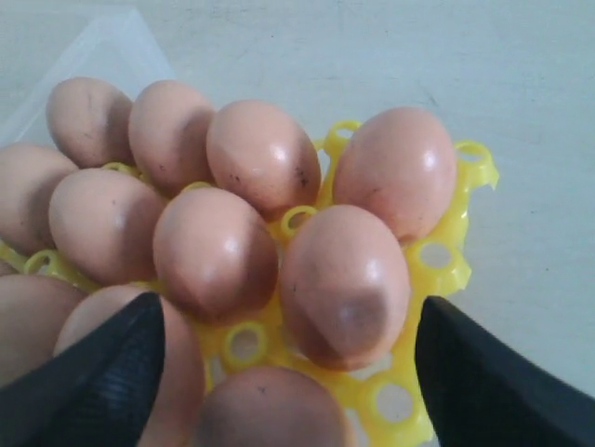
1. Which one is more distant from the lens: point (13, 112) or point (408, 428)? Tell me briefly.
The farther one is point (13, 112).
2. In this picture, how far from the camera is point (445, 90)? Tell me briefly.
It's roughly 261 millimeters from the lens.
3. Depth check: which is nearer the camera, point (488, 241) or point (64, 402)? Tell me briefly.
It looks like point (64, 402) is nearer.
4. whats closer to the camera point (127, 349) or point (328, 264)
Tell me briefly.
Point (127, 349), by the look of it.
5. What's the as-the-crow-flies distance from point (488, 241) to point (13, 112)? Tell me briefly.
It's about 235 millimeters.
